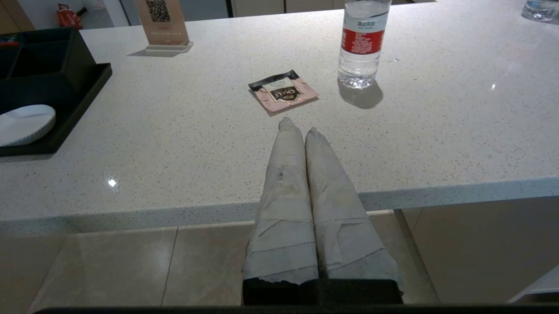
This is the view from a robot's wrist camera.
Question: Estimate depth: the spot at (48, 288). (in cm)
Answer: 114.5

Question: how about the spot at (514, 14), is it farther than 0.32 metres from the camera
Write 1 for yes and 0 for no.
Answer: 1

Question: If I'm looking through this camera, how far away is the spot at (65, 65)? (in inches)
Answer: 17.9

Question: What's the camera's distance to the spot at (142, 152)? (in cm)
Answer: 39.9

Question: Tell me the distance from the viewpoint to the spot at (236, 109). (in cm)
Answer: 45.9

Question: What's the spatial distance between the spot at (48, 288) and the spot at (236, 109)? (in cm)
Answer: 125.8

